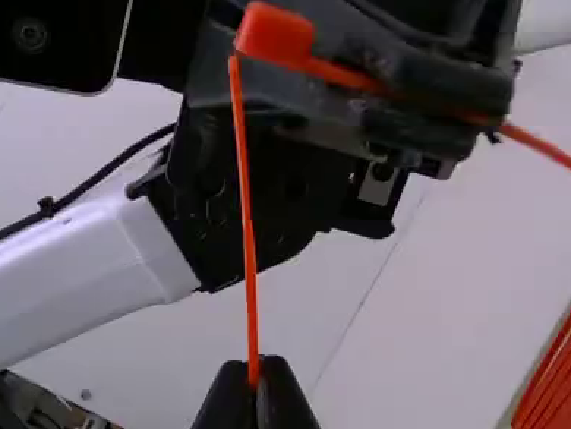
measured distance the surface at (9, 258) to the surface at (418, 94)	232 mm
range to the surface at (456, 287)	686 mm
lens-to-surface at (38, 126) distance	792 mm
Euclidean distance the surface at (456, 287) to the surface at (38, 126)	597 mm
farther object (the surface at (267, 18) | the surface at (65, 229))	The surface at (65, 229)
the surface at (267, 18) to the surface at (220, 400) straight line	50 mm
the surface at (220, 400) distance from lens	78 mm
